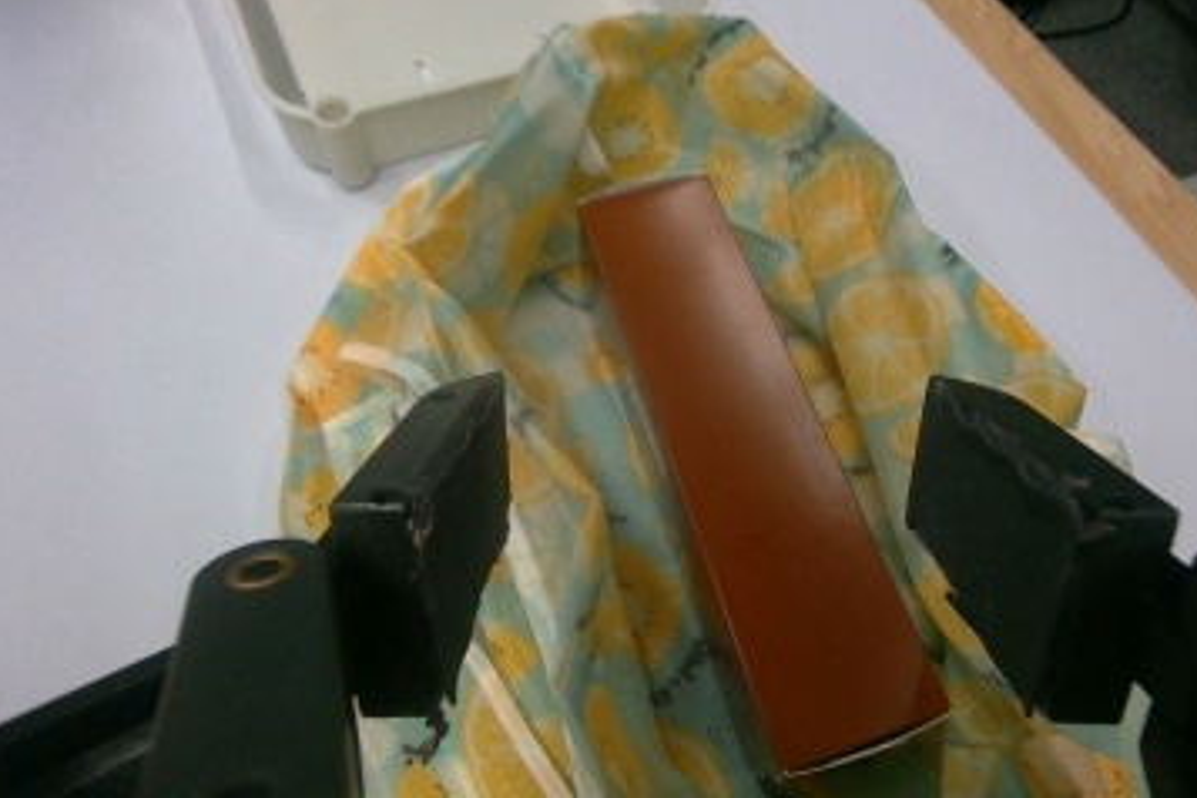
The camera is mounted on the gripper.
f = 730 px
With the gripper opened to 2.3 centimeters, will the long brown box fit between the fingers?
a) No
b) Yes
a)
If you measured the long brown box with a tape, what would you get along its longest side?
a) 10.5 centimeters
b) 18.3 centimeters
b)
